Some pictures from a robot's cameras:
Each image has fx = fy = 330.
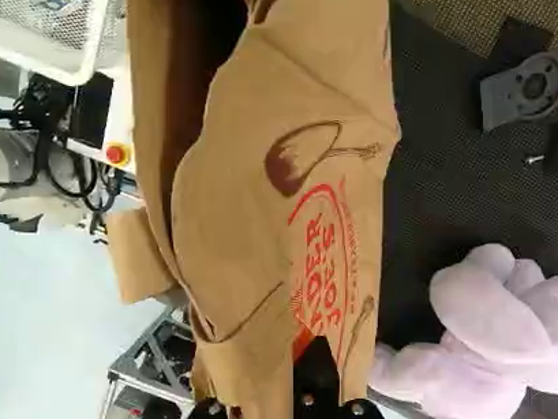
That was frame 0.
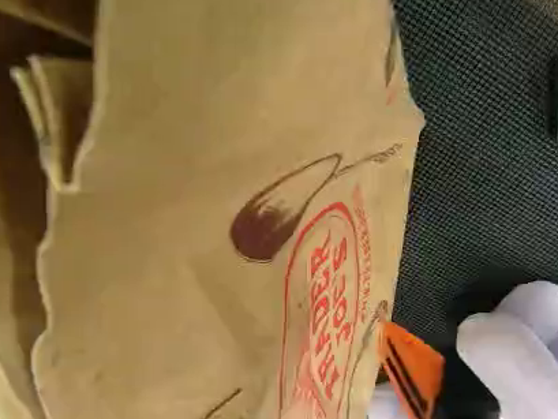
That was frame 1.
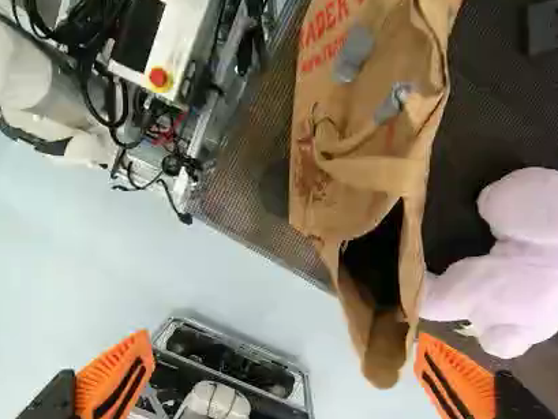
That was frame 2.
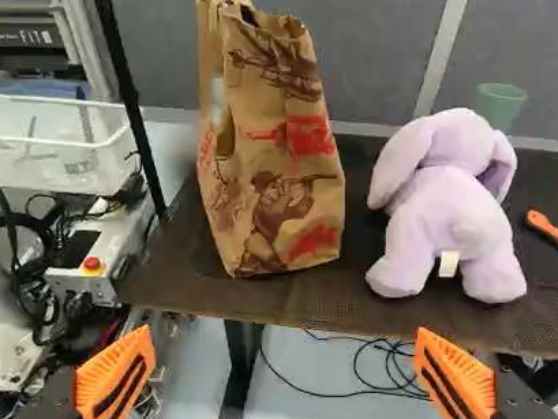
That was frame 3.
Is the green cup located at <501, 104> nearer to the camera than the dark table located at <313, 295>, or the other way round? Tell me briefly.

The dark table, I think.

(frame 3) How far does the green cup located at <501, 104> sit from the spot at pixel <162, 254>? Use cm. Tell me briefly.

Straight line: 72 centimeters.

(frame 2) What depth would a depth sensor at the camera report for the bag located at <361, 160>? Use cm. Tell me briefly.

About 24 centimeters.

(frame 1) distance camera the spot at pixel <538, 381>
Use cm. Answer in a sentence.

The spot at pixel <538, 381> sits about 25 centimeters away.

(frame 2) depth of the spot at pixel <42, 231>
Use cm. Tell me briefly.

Roughly 118 centimeters.

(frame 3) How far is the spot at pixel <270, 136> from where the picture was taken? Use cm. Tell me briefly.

37 centimeters from the camera.

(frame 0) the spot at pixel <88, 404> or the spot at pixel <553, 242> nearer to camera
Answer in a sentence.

That's the spot at pixel <553, 242>.

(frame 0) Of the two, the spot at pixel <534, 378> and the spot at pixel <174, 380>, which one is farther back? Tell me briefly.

Farther: the spot at pixel <174, 380>

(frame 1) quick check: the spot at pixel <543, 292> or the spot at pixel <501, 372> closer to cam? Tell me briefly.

the spot at pixel <501, 372>

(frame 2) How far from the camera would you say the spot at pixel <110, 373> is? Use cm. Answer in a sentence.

I'd say 13 centimeters.

